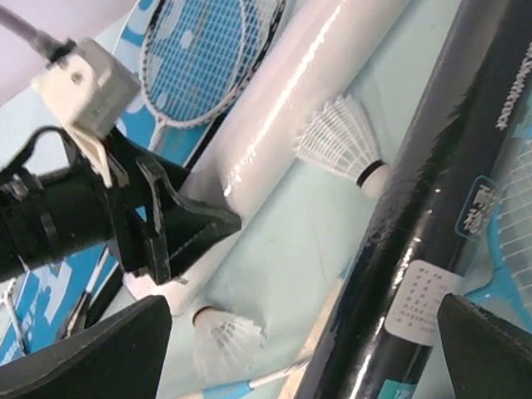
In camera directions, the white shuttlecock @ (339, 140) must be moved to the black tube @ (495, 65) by 77 millimetres to the right, 18 millimetres up and 100 millimetres back.
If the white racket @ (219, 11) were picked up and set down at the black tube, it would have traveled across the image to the right.
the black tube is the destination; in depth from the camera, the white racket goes closer
